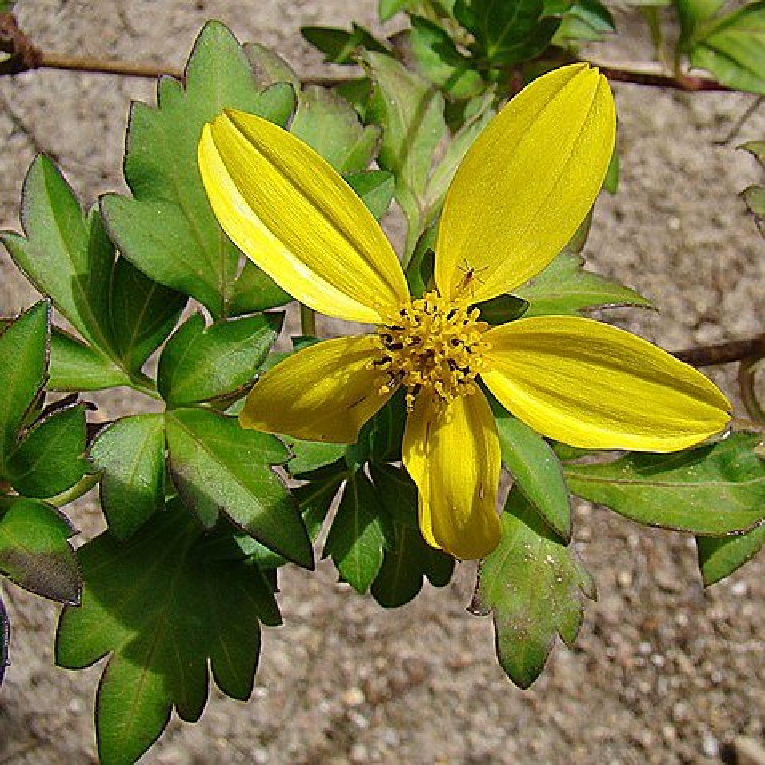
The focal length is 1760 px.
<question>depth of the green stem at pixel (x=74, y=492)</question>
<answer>Approx. 14.9 cm</answer>
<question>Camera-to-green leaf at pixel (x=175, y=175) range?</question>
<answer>Approx. 14.9 cm</answer>
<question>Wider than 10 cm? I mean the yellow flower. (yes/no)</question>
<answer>No</answer>
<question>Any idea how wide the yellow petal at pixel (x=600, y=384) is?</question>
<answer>Approx. 0.9 cm</answer>
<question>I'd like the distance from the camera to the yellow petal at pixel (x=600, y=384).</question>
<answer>Approx. 13.2 cm</answer>
